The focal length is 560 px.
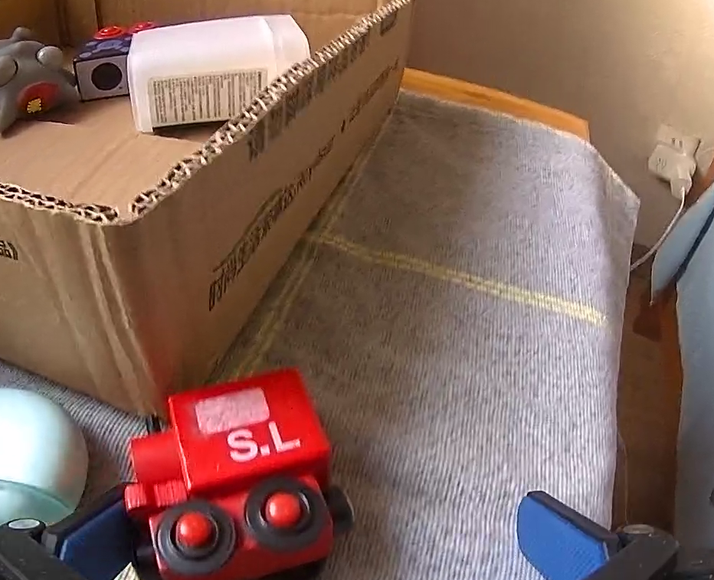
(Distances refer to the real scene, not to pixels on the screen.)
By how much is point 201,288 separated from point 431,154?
0.599ft

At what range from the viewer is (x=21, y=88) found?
0.798 ft

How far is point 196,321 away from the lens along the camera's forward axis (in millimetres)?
145

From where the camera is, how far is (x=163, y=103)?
0.794ft

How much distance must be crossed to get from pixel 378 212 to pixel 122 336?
0.146 m

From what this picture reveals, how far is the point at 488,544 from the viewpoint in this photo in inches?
5.71

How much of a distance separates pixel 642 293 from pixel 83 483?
3.411ft

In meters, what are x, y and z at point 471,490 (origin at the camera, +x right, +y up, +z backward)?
(0.034, -0.058, -0.157)

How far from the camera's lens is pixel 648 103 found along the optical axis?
926 millimetres

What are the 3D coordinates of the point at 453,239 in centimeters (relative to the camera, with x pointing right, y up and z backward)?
(4.1, 2.2, -24.2)

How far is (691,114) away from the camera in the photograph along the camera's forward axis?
0.904 m

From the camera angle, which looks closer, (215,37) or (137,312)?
(137,312)

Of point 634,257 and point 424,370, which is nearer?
point 424,370

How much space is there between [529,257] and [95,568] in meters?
0.204

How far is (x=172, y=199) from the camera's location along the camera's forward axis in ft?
0.384

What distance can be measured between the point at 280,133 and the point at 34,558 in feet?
0.427

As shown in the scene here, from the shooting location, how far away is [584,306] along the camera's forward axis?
0.221 m

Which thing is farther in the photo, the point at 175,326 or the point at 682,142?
the point at 682,142

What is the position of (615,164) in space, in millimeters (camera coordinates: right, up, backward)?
(506, 258, -1025)

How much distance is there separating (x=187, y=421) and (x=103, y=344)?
0.095 ft

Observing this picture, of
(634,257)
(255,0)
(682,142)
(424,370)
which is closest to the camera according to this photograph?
(424,370)

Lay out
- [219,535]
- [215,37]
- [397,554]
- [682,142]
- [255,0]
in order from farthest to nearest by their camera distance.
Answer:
[682,142] > [255,0] > [215,37] > [397,554] > [219,535]

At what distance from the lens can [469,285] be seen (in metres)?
0.222
